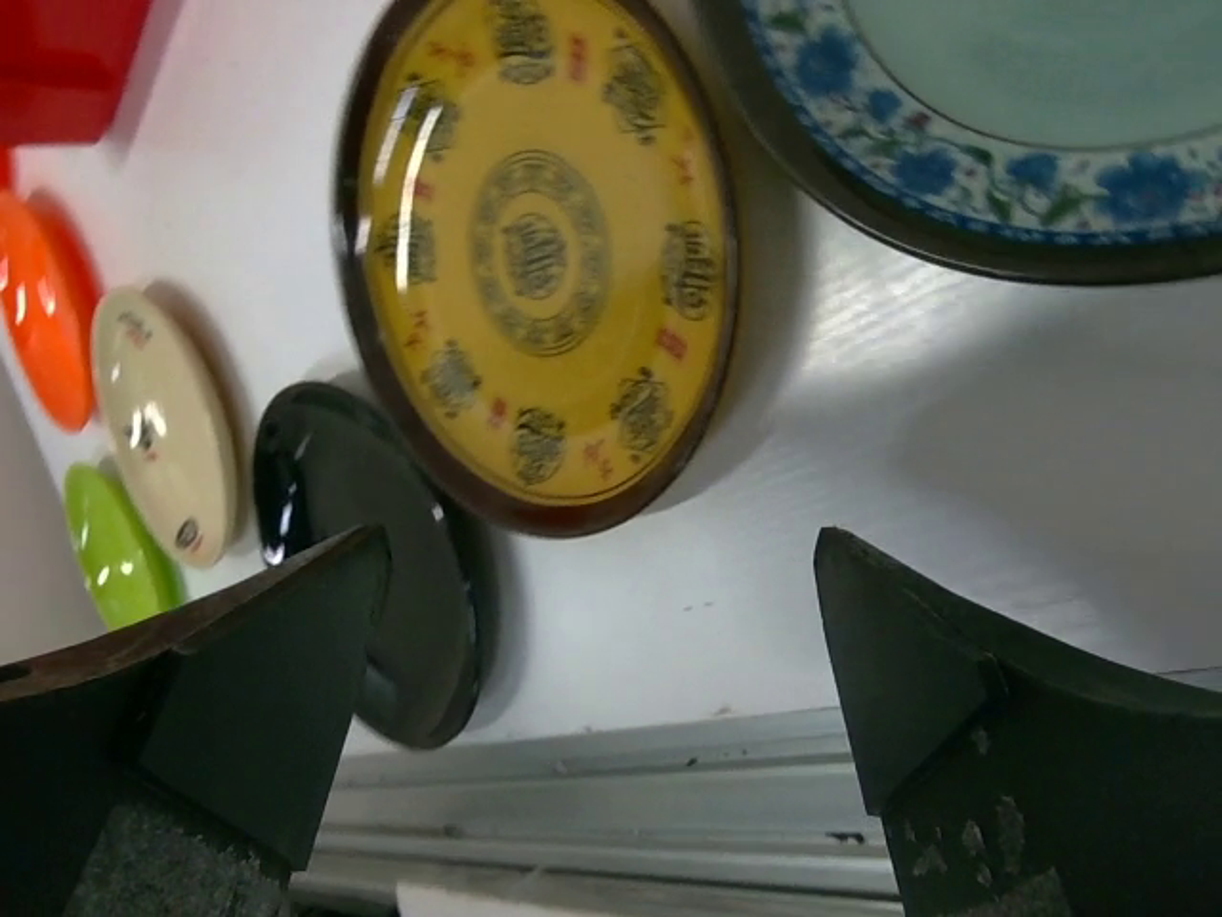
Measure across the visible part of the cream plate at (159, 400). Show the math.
Physical size ~ 15.0 cm
Edges: (127, 289), (209, 566)
Apparent size = sqrt((209 - 127)**2 + (566 - 289)**2) = 289 px
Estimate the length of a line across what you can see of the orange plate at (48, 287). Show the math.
Physical size ~ 14.5 cm
Edges: (48, 201), (48, 415)
Apparent size = 415 - 201 = 214 px
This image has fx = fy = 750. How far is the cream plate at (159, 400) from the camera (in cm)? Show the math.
Distance from the camera = focal length * physical size / apparent size = 750 * 15.0 / 289 = 38.9 cm
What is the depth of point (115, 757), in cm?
7.2
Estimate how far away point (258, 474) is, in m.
0.32
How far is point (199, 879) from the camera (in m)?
0.09
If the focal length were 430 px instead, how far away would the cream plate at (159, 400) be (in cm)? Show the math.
Distance from the camera = focal length * physical size / apparent size = 430 * 15.0 / 289 = 22.3 cm
